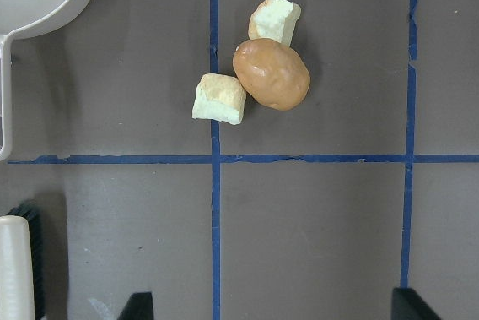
For the fingertips to be even with the handle near (13, 263), the arm must advance 26 centimetres.
The arm's lateral step to align the jaws with the handle near (13, 263) is 26 centimetres to the left.
